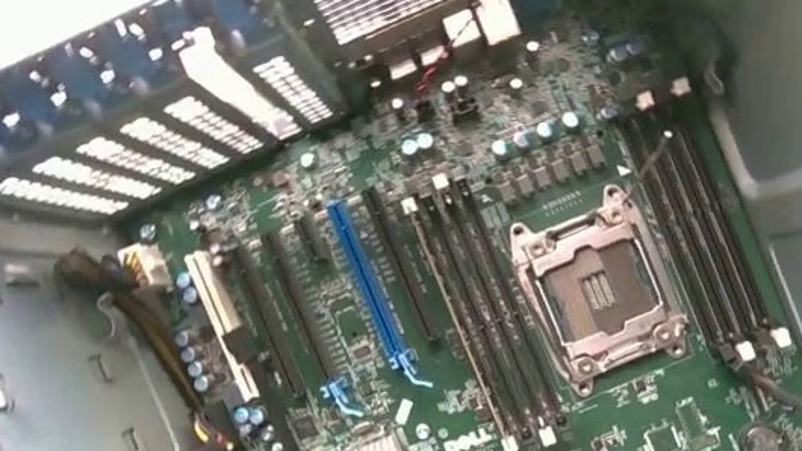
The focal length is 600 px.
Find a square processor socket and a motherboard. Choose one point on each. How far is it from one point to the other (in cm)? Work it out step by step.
Square processor socket: at (592, 277), depth ≈ 32.9 cm
Motherboard: at (504, 273), depth ≈ 33.0 cm
Gap across the image ≈ 4.8 cm
Depth gap = 33.0 - 32.9 = 0.1 cm
Straight-line distance = sqrt(gap across the image^2 + depth gap^2) = sqrt(4.8^2 + 0.1^2) = 4.8 cm
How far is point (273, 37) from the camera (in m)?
0.224
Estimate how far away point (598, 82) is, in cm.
32.8
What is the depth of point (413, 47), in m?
0.314
